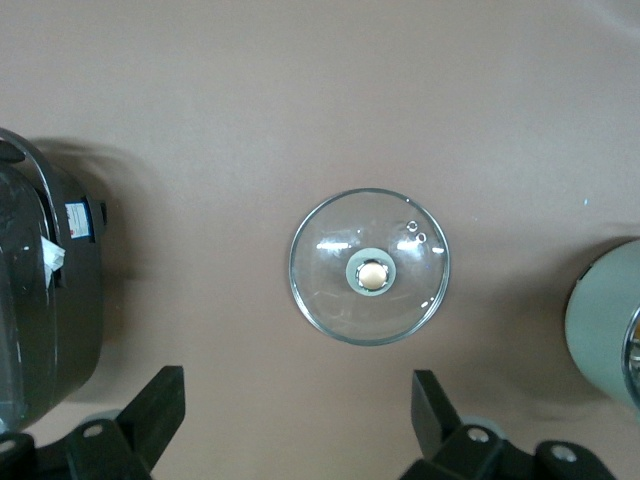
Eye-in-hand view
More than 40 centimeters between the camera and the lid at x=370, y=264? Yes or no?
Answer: yes
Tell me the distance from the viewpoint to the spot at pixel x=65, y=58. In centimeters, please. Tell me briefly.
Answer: From the viewpoint of this photo, the spot at pixel x=65, y=58 is 56.2 centimeters away.
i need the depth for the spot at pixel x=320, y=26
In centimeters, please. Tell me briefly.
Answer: The spot at pixel x=320, y=26 has a depth from the camera of 54.7 centimeters.
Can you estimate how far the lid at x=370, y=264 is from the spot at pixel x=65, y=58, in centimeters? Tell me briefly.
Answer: As the crow flies, the spot at pixel x=65, y=58 to the lid at x=370, y=264 is 53.4 centimeters.
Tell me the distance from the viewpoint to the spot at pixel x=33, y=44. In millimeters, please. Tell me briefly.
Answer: The spot at pixel x=33, y=44 sits 561 millimeters from the camera.
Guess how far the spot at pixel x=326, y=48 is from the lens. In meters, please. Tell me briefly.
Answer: The distance from the camera to the spot at pixel x=326, y=48 is 0.551 meters.
